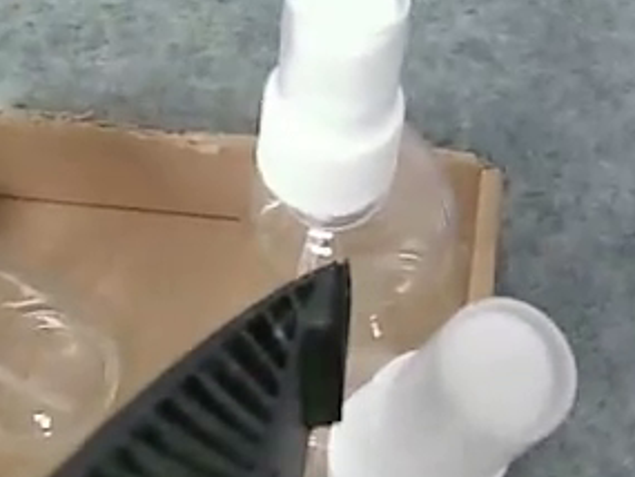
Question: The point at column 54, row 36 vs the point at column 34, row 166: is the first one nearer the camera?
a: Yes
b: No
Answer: b

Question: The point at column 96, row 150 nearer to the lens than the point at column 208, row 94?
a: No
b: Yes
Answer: b

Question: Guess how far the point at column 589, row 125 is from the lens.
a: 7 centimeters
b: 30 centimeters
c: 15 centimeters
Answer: b

